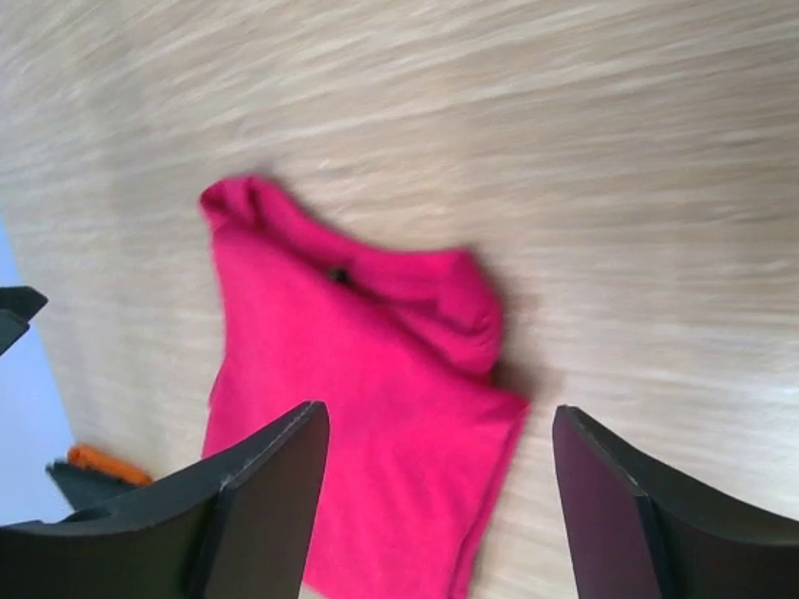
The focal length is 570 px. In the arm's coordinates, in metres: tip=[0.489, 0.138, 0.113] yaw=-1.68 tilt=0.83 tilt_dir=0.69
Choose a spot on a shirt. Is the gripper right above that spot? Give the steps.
Shirt: at (366, 435)
Going straight down, the gripper lands at: (594, 331)
Error right in the picture ≈ -0.115 m
Error up in the picture ≈ -0.078 m
Picture right, in the arm's axes = (cos(yaw), sin(yaw)) = (cos(-1.68), sin(-1.68)) = (-0.109, -0.994)
Picture up, in the arm's axes = (-sin(yaw), cos(yaw)) = (0.994, -0.109)
Move = error right * picture right + error up * picture up = -0.115 * (-0.109, -0.994) + (-0.078) * (0.994, -0.109) = (-0.065, 0.123) m
Goal = tip + move = (0.489, 0.138) + (-0.065, 0.123) = (0.424, 0.261) m
Length of the move = sqrt((-0.065)^2 + 0.123^2) = 0.139 m
Lined up (within 0.02 m)? 0.139 >= 0.02, so no
